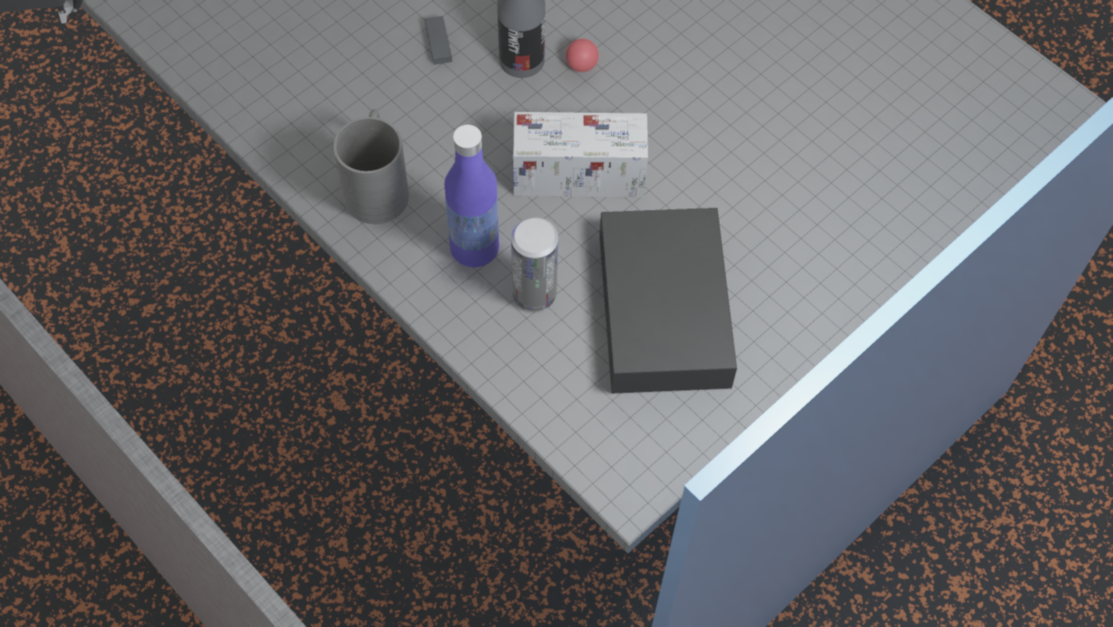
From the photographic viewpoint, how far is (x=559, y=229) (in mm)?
1873

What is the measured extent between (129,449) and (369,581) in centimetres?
102.8

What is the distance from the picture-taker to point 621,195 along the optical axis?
1.892 metres

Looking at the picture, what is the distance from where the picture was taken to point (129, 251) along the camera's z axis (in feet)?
8.906

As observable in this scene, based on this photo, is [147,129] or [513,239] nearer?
[513,239]

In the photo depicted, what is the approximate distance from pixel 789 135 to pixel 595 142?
276 mm

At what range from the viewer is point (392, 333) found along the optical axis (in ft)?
8.674

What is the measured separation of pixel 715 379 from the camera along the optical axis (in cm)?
174.8

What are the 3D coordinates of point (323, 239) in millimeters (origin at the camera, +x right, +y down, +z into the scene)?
(-284, -91, 1863)

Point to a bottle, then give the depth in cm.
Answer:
(471, 202), 172.1 cm

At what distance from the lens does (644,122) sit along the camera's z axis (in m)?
1.843

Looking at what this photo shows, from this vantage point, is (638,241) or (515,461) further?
(515,461)

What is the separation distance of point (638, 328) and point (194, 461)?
3.496 feet

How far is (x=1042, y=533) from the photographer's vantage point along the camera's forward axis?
2.486 meters

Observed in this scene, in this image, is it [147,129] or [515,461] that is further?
[147,129]

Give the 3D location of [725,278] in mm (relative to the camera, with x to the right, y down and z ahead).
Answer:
(197, -41, 1782)

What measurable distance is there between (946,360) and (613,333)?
1.443ft

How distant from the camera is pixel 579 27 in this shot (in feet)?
6.636
